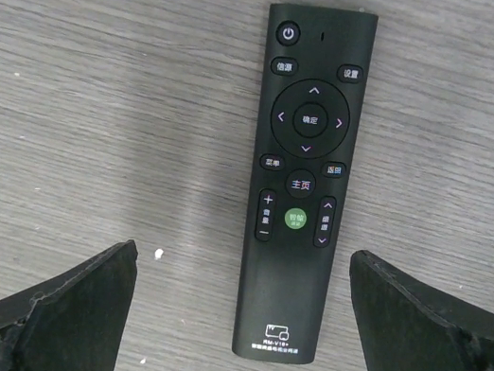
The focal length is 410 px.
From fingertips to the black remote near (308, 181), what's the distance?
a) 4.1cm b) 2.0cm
a
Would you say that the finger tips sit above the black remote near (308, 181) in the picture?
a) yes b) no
b
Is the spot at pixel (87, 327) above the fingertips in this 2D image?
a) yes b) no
b
